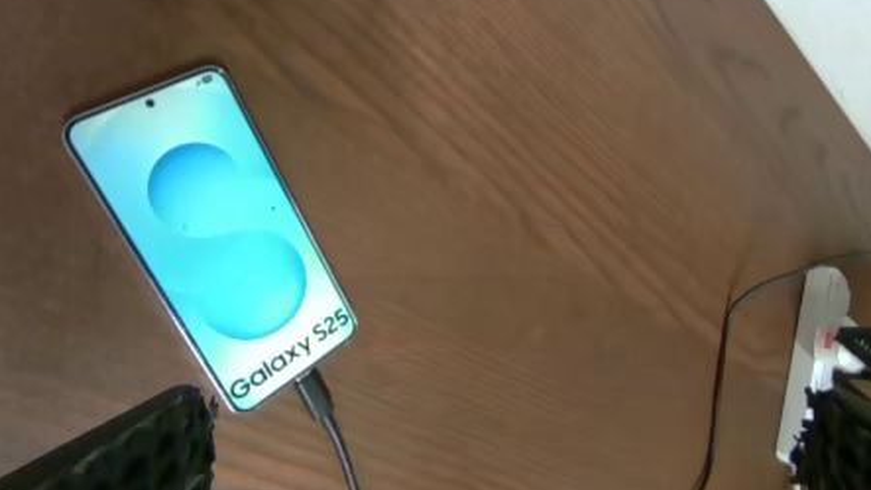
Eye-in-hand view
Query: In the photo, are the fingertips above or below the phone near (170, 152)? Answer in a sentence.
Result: The fingertips appear below the phone near (170, 152) in the photo.
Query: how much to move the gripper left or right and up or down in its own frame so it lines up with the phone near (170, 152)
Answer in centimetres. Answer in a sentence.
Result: The in-plane displacement from the gripper axis to the phone near (170, 152) amounts to 14.0 centimetres left and 2.7 centimetres down.
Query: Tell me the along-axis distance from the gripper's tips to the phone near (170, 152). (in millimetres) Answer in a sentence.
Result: Only counting the approach direction, the phone near (170, 152) is forward of the fingertip plane by 177 millimetres.
